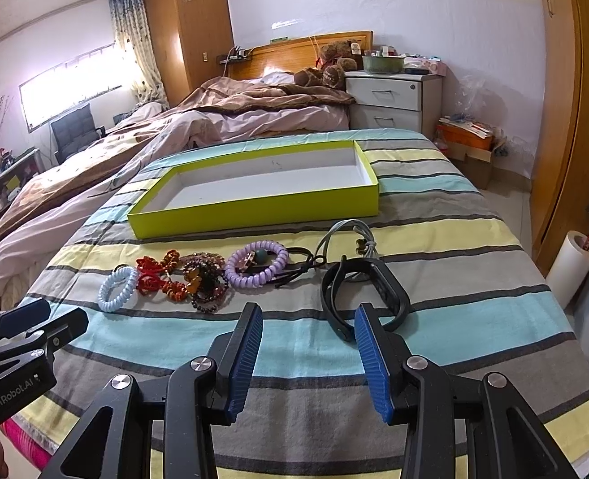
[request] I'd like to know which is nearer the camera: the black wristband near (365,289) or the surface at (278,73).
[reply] I'd say the black wristband near (365,289).
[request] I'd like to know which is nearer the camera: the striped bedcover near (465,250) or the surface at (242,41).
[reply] I'd say the striped bedcover near (465,250).
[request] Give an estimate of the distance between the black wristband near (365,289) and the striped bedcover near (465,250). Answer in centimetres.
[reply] About 10.1 cm, straight-line.
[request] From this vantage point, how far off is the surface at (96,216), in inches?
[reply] Its depth is about 14.8 in.
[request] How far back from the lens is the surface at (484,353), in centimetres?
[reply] 13.1 cm from the camera.
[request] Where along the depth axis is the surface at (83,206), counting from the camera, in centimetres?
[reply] That's 58.5 cm.
